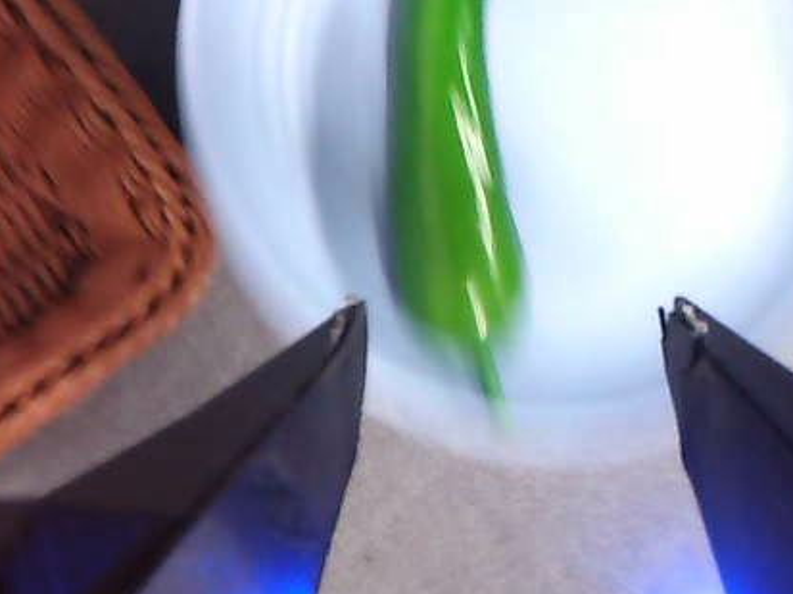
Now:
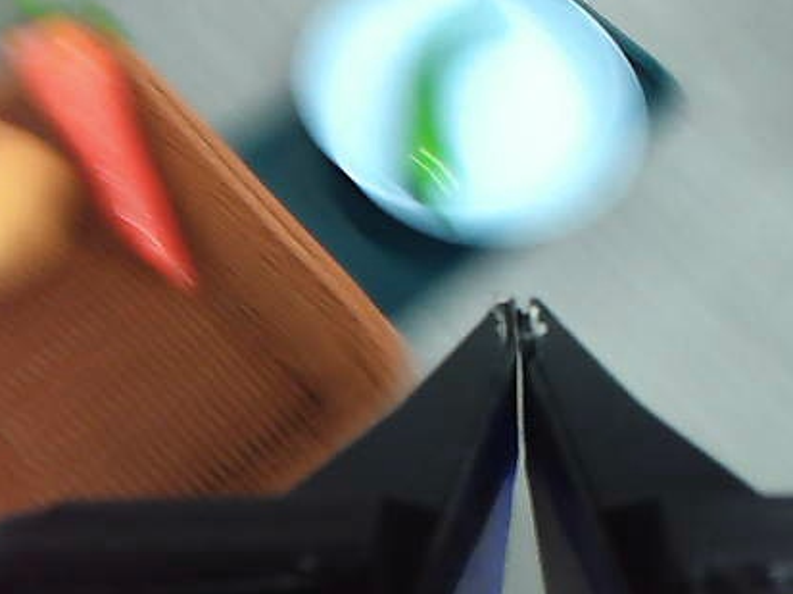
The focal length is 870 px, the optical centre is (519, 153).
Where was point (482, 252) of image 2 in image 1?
hidden
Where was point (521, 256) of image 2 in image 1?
hidden
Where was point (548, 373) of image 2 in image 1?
on the gripper
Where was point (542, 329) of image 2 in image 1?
on the gripper
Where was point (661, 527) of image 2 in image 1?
on the gripper
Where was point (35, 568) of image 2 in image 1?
on the gripper
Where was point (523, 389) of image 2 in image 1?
on the gripper
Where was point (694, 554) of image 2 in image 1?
on the gripper
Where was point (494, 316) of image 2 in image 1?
on the gripper
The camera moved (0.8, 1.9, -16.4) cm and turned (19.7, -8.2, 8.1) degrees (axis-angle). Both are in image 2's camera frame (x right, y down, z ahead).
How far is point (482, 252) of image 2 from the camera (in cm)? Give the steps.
Same point in image 1: hidden, so can't triangulate
Depth ≈ 50.7 cm
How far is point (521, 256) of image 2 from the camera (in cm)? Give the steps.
Same point in image 1: hidden, so can't triangulate
Depth ≈ 50.7 cm
